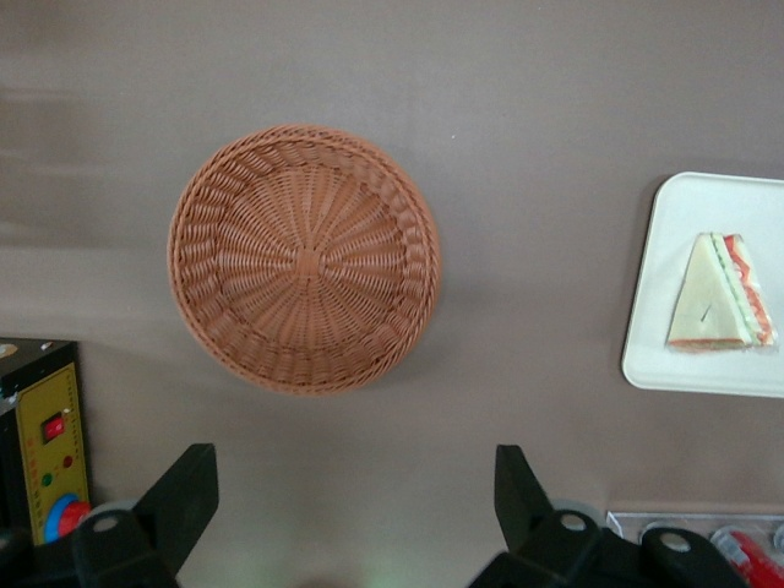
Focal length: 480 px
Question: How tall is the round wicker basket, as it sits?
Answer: 2.3 inches

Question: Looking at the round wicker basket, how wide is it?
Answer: 11.3 inches

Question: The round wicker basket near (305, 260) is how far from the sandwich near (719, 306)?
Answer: 18.2 inches

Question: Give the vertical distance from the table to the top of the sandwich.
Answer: 4.2 inches

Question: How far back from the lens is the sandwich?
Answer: 20.3 inches

